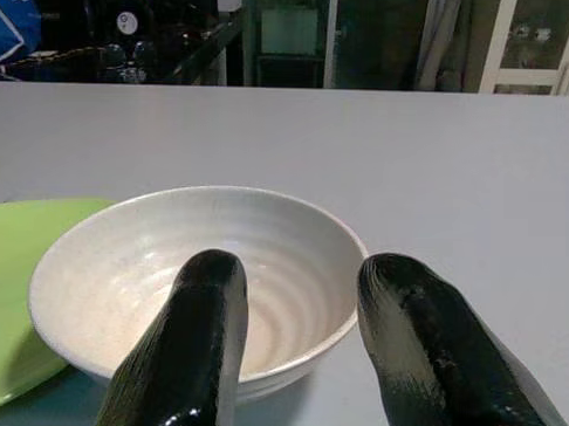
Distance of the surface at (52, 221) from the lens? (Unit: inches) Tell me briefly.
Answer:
The surface at (52, 221) has a depth from the camera of 12.9 inches.
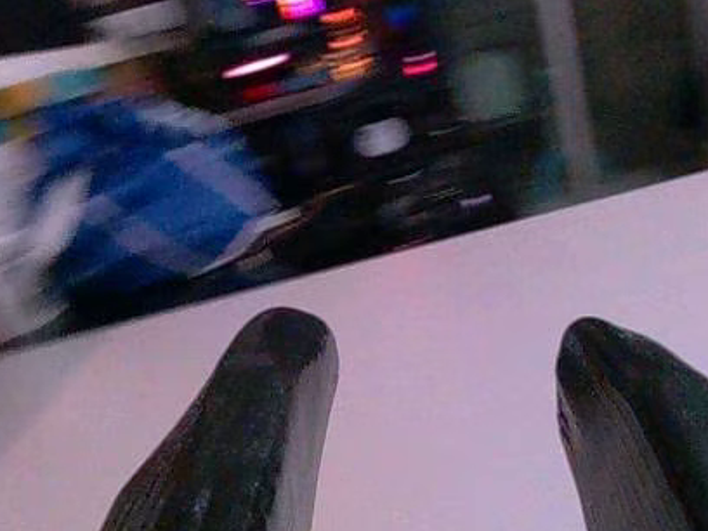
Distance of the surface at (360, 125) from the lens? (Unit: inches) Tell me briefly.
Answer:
The surface at (360, 125) has a depth from the camera of 39.1 inches.
